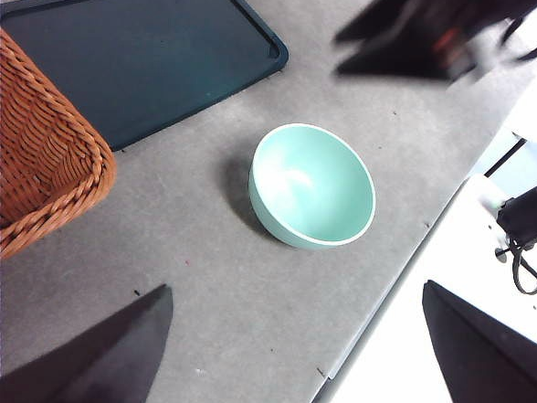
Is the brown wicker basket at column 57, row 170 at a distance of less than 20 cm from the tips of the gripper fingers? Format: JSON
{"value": false}
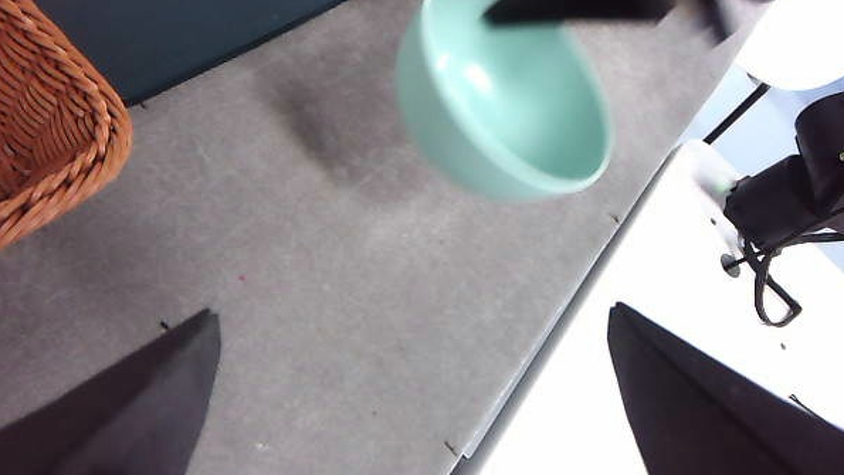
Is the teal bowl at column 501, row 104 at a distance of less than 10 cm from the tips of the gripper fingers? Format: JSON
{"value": false}
